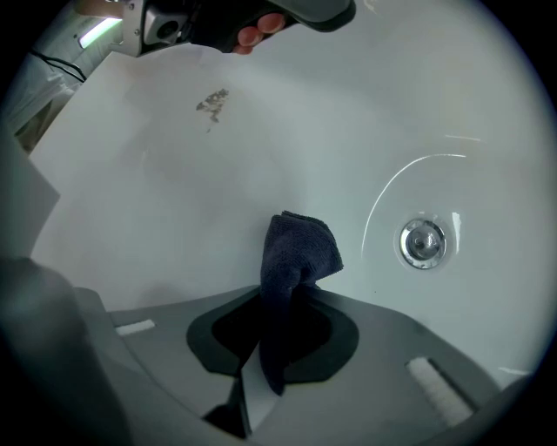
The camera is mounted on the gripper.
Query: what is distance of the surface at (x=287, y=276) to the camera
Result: 8.6 centimeters
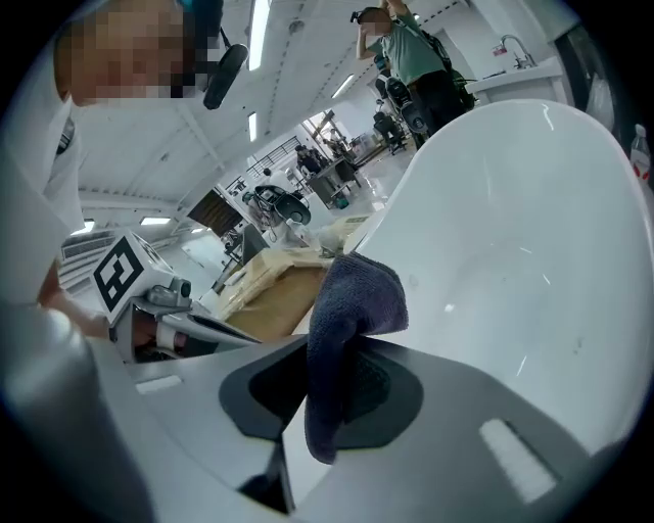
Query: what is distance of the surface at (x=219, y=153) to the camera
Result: 300.0 centimeters
